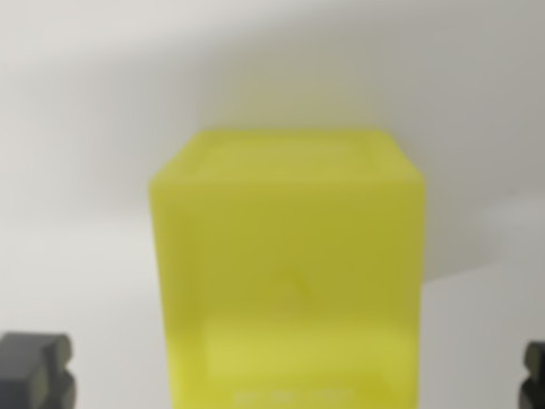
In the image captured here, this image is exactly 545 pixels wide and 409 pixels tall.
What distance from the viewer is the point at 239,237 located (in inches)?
4.51

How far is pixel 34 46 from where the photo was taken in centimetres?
15.6

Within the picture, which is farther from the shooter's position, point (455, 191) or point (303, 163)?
point (455, 191)

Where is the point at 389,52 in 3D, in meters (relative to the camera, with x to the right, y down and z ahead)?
(0.031, -0.041, 0.152)

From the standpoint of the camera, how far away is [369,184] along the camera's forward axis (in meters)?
0.11

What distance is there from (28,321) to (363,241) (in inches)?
4.66

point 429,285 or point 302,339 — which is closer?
point 302,339

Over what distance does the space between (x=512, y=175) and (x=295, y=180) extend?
80mm

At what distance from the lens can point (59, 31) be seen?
0.15 metres

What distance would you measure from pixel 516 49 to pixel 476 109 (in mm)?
18

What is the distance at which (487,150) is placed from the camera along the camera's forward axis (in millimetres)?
159

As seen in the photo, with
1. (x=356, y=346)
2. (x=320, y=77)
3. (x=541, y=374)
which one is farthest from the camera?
(x=320, y=77)

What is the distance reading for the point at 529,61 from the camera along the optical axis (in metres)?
0.15

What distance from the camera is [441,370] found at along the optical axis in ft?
0.59

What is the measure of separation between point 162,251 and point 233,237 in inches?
0.56

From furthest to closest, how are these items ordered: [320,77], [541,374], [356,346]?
[320,77], [356,346], [541,374]

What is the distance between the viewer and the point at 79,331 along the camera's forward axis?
182mm

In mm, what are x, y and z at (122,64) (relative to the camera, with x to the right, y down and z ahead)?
(-40, -37, 156)

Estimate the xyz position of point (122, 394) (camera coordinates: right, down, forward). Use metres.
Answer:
(-0.048, 0.061, 0.189)

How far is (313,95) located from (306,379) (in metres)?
0.07

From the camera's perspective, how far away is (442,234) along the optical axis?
0.17 metres

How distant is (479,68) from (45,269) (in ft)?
0.45

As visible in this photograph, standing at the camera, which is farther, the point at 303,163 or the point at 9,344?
the point at 303,163
